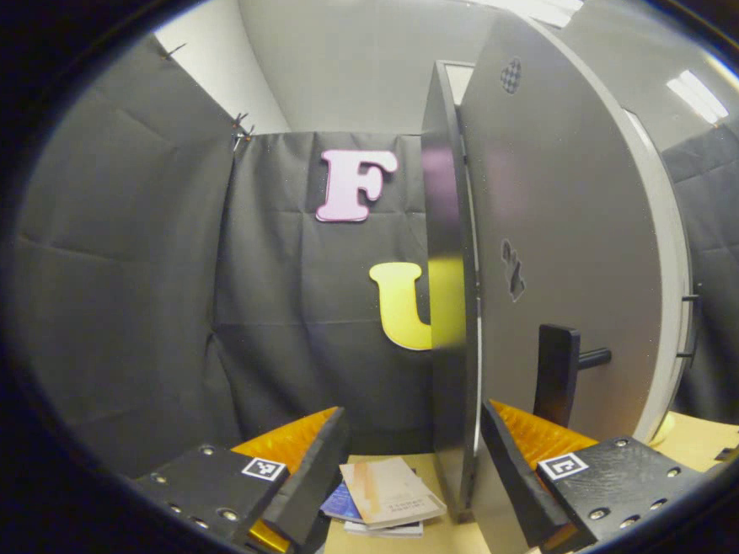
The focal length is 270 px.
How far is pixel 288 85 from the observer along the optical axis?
63.02 inches

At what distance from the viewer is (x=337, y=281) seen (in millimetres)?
834

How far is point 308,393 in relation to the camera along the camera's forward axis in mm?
741

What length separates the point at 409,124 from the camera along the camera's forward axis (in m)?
2.219

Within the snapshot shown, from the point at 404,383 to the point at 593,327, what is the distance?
0.742 metres

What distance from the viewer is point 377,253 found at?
87.6 cm

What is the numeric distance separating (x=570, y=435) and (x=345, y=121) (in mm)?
2790

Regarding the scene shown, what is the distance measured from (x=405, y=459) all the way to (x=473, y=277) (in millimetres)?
809

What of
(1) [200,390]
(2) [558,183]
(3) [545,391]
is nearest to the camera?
(3) [545,391]

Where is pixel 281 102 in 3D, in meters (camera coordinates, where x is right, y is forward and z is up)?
(-0.854, 1.819, 1.727)

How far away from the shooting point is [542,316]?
0.598 feet

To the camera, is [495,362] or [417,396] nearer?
[495,362]

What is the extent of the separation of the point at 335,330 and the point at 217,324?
372mm

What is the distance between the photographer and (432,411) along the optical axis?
0.759 metres

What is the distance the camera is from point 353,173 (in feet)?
3.001

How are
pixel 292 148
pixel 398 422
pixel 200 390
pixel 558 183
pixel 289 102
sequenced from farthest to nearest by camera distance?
pixel 289 102 > pixel 292 148 > pixel 398 422 > pixel 200 390 > pixel 558 183

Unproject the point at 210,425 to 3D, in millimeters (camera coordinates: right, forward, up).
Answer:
(-470, 551, -469)

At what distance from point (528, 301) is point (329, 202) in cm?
80.6

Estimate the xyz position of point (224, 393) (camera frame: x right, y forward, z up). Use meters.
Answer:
(-0.443, 0.648, -0.387)

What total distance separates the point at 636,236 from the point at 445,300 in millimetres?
376

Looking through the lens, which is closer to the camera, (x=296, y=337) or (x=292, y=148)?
(x=296, y=337)

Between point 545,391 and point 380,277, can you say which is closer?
point 545,391

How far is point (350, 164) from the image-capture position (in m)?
0.917
